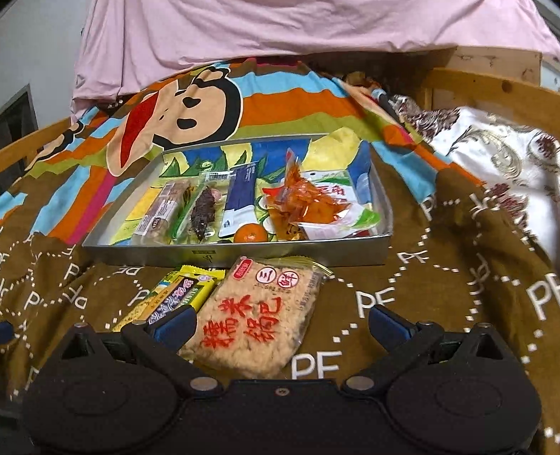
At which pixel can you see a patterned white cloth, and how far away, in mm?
(493, 168), 245 mm

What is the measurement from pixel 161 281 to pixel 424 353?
219 millimetres

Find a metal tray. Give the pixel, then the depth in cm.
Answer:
(243, 252), 23.1 cm

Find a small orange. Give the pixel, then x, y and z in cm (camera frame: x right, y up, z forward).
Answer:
(250, 233), at (-2.8, -0.5, 24.9)

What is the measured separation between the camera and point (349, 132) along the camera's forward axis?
0.387 meters

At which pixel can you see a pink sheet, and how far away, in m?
(297, 29), 0.538 m

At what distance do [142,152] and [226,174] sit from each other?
0.227m

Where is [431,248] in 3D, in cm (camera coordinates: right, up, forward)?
(14.7, -1.9, 23.0)

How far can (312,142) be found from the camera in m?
0.412

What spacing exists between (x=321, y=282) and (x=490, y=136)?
32.0cm

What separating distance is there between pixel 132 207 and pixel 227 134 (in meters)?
0.235

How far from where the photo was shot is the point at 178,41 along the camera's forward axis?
0.634 m

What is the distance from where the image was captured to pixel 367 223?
23.3cm

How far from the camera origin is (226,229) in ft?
0.954

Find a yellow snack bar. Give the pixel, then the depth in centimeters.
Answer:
(172, 300), 19.9 centimeters

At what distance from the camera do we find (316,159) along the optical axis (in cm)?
39.9

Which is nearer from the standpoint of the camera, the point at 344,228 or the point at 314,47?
the point at 344,228

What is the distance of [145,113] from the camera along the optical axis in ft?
1.681

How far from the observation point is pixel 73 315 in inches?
7.63

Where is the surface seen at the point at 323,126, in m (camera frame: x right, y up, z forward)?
(0.077, 0.182, 0.450)

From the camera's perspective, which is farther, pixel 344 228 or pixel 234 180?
pixel 234 180

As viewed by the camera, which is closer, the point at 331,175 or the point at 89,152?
the point at 331,175
